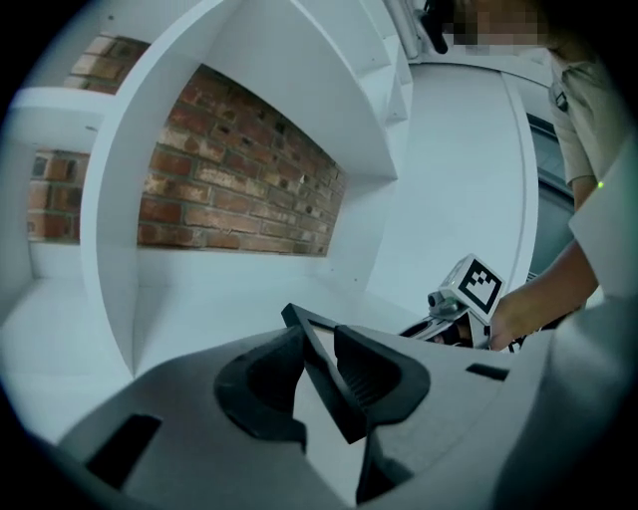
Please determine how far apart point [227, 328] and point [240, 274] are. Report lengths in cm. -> 20.4 cm
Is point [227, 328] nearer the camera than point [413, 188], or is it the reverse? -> point [227, 328]
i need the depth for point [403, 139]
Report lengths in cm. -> 55.1 cm
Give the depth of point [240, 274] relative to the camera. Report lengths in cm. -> 40.6 cm
